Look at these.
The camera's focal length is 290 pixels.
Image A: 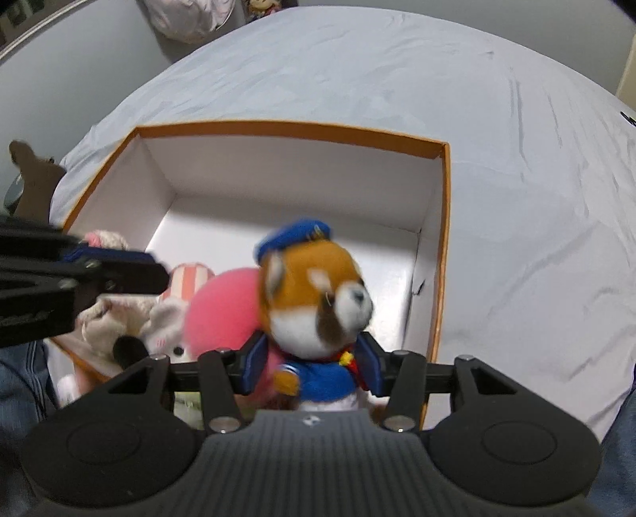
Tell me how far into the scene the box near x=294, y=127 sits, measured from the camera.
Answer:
21.6 cm
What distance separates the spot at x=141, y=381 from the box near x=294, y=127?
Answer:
20.6 cm
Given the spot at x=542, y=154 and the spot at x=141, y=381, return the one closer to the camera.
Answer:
The spot at x=141, y=381
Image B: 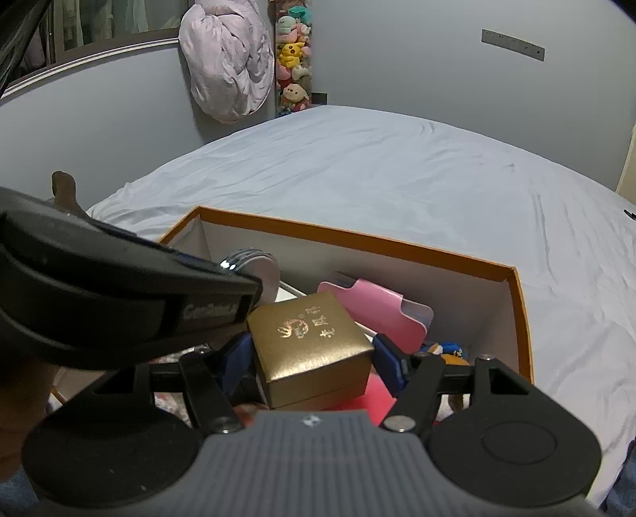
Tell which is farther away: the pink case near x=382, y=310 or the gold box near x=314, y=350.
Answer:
The pink case
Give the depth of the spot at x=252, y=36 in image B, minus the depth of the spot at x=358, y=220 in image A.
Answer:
108.0 cm
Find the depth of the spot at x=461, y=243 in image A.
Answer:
28.8 cm
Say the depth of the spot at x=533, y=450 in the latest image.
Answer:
3.8 cm
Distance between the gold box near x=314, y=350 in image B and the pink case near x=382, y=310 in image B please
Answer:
14.8 cm
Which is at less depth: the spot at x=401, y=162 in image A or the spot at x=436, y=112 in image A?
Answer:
The spot at x=401, y=162 in image A
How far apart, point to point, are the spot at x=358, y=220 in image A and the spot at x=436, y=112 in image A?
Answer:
27.7 cm
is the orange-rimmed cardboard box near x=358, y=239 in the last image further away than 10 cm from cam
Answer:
Yes
